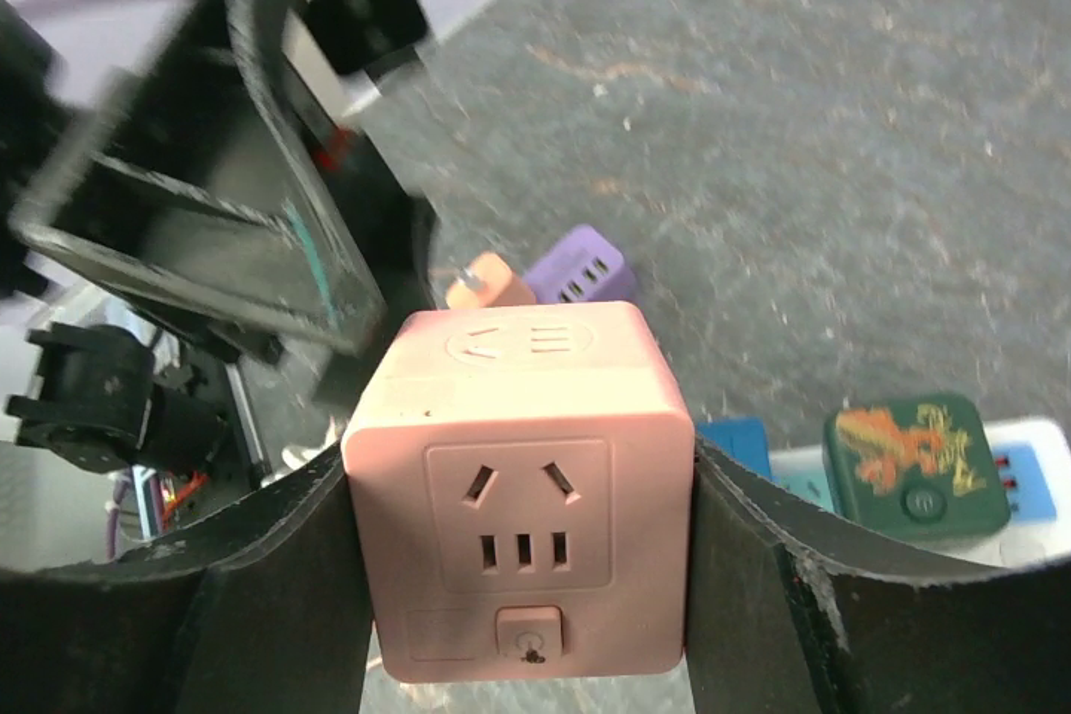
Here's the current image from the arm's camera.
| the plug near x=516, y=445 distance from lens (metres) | 0.106 |
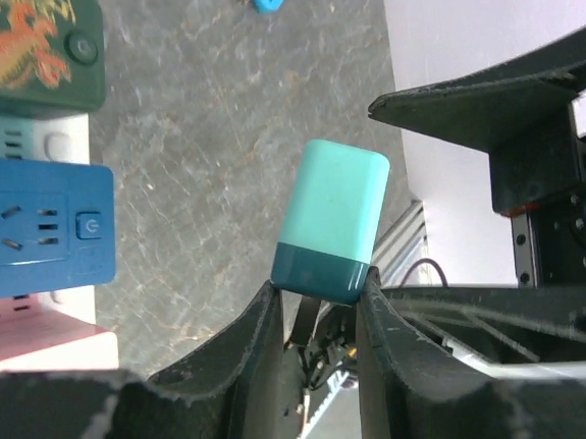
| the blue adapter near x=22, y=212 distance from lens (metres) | 0.188 |
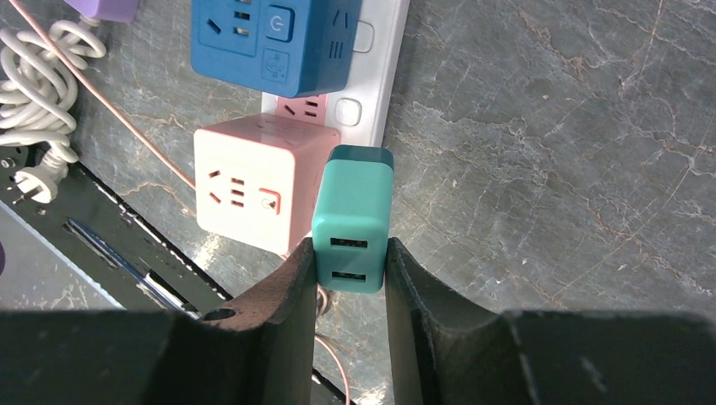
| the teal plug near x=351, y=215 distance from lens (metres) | 0.119 |
